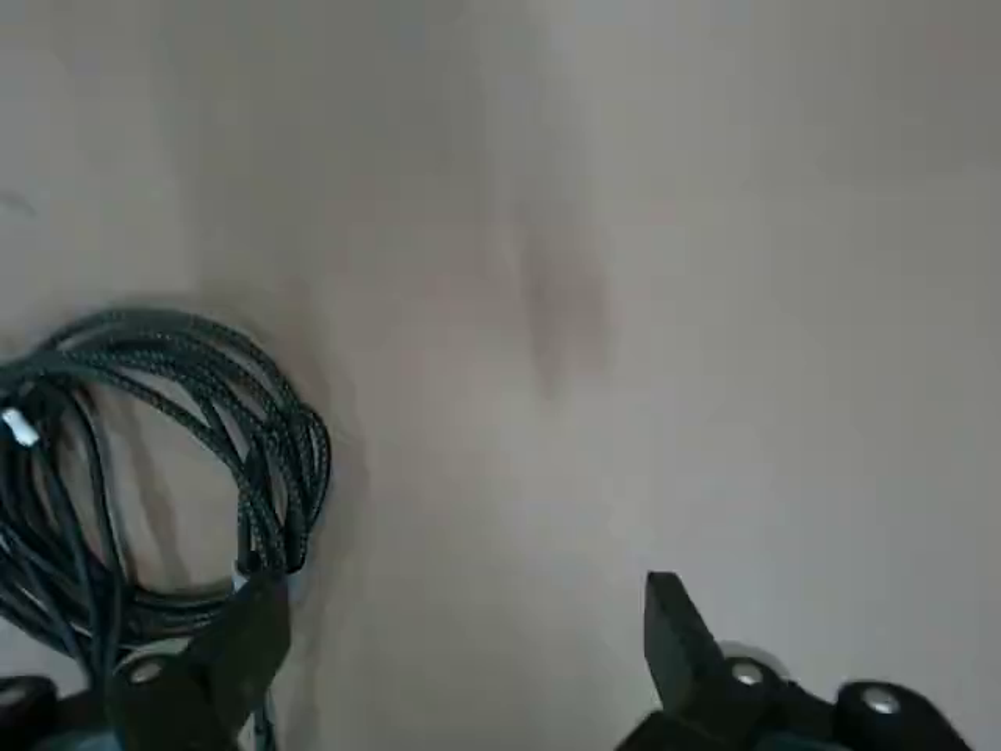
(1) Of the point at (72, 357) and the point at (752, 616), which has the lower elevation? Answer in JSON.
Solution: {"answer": "point at (752, 616)"}
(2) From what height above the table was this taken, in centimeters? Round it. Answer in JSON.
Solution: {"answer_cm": 24}
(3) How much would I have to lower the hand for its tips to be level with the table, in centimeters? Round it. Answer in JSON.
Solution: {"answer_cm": 9}
